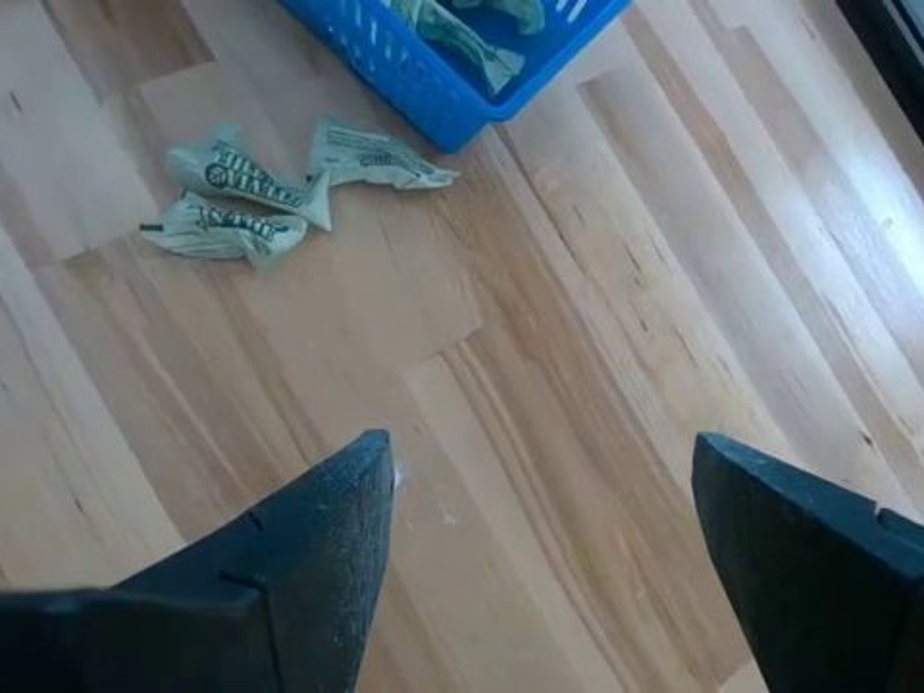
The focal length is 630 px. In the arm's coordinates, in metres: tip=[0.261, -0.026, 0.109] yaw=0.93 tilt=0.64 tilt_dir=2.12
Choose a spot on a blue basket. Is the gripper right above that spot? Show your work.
Blue basket: at (430, 83)
Spot straight below the gripper: (432, 475)
Offset right in the image ≈ -0.010 m
Offset up in the image ≈ 0.134 m
Image right, in the arm's axes = (cos(yaw), sin(yaw)) = (cos(0.93), sin(0.93)) = (0.598, 0.802)
Image up, in the arm's axes = (-sin(yaw), cos(yaw)) = (-0.802, 0.598)
Move = offset right * image right + offset up * image up = -0.010 * (0.598, 0.802) + 0.134 * (-0.802, 0.598) = (-0.113, 0.072) m
Goal = tip + move = (0.261, -0.026) + (-0.113, 0.072) = (0.148, 0.046) m
Length of the move = sqrt((-0.113)^2 + 0.072^2) = 0.134 m
Lined up (within 0.02 m)? 0.134 >= 0.02, so no
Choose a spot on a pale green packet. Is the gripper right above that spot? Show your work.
Pale green packet: at (203, 231)
Spot straight below the gripper: (432, 475)
Offset right in the image ≈ -0.082 m
Offset up in the image ≈ 0.080 m
Image right, in the arm's axes = (cos(yaw), sin(yaw)) = (cos(0.93), sin(0.93)) = (0.598, 0.802)
Image up, in the arm's axes = (-sin(yaw), cos(yaw)) = (-0.802, 0.598)
Move = offset right * image right + offset up * image up = -0.082 * (0.598, 0.802) + 0.080 * (-0.802, 0.598) = (-0.113, -0.018) m
Goal = tip + move = (0.261, -0.026) + (-0.113, -0.018) = (0.148, -0.044) m
Length of the move = sqrt((-0.113)^2 + (-0.018)^2) = 0.114 m
Lined up (within 0.02 m)? 0.114 >= 0.02, so no
